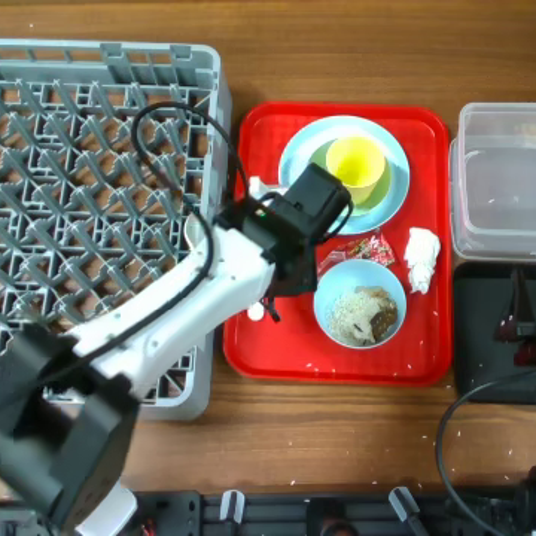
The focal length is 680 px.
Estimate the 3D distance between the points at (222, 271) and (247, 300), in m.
0.045
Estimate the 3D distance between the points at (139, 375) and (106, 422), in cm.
3.9
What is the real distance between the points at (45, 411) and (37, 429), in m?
0.016
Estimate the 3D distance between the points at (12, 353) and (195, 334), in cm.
13.0
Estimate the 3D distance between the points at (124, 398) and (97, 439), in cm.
3.0
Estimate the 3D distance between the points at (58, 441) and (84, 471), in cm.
4.0
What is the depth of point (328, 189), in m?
0.647
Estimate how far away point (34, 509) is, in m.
0.451
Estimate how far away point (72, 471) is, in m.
0.432
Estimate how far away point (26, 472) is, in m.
0.446
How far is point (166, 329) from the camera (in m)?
0.477
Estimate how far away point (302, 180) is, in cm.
65.1
